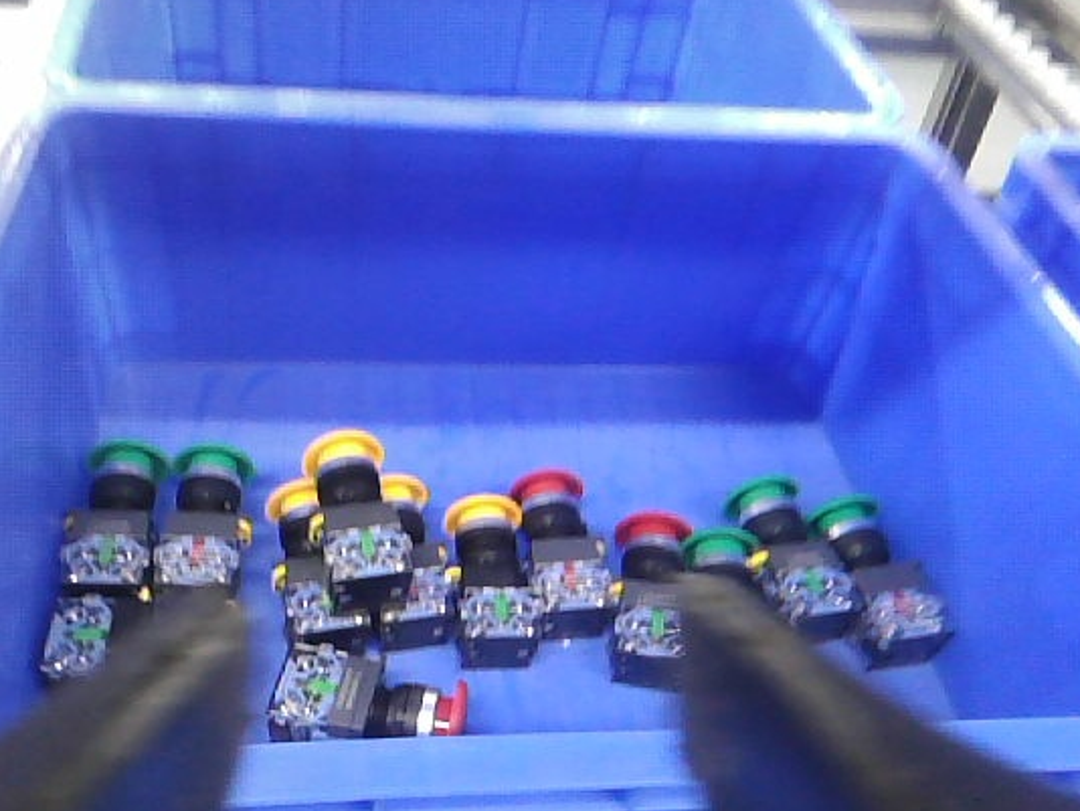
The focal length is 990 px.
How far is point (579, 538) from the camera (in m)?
0.47
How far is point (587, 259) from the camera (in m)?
0.52
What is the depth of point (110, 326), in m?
0.52
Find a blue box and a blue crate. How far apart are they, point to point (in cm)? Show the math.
Blue box: at (745, 45), depth ~ 66.5 cm
Blue crate: at (650, 304), depth ~ 55.1 cm
Difference across the image ~ 20.3 cm
Depth difference = 66.5 - 55.1 = 11.4 cm
Total distance = sqrt(difference across the image**2 + depth difference**2) = sqrt(20.3**2 + 11.4**2) = 23.3 cm
